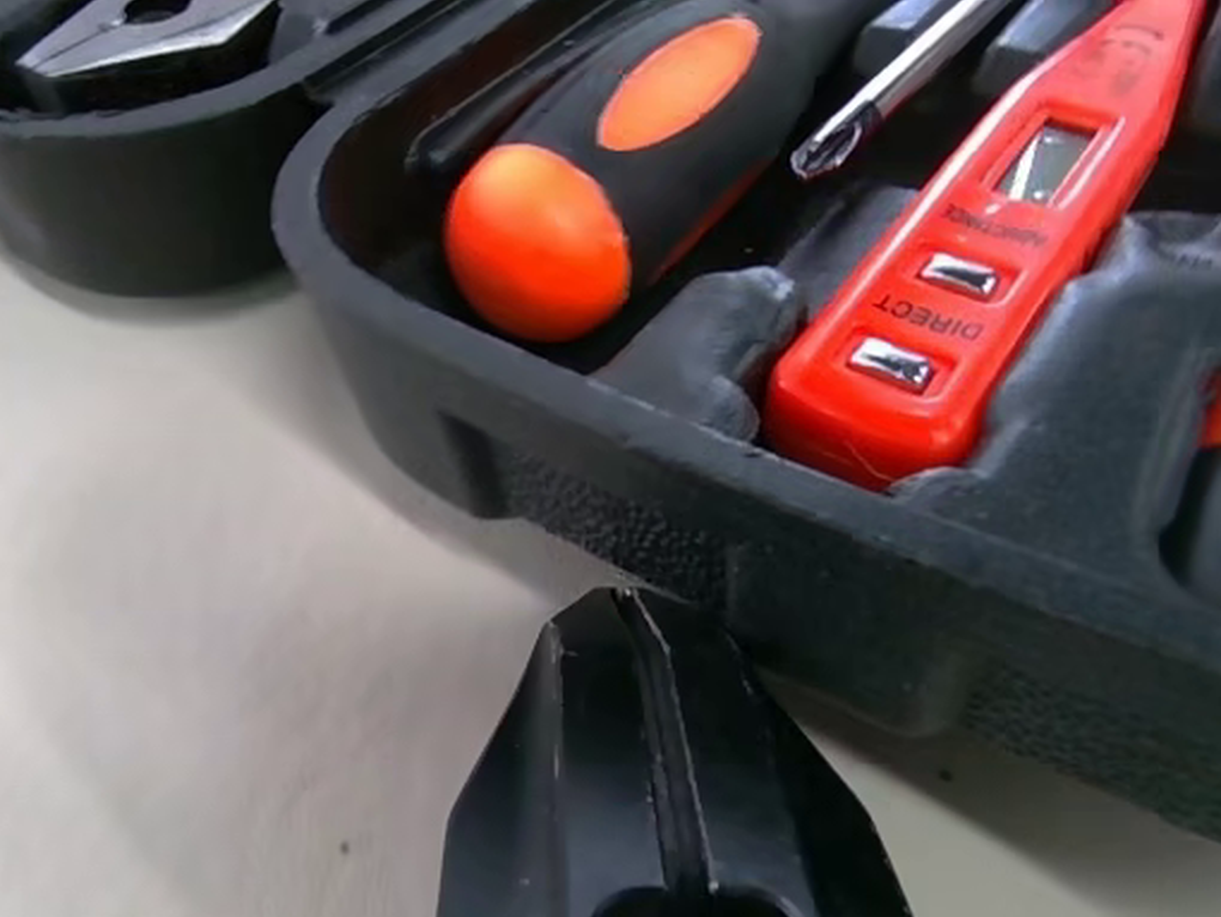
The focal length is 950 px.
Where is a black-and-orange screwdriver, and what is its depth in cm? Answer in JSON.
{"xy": [597, 190], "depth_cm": 10.2}
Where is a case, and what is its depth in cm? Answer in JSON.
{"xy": [1001, 597], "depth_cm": 6.4}
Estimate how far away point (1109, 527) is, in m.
0.074
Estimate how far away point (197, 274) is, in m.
0.125
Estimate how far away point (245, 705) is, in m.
0.098
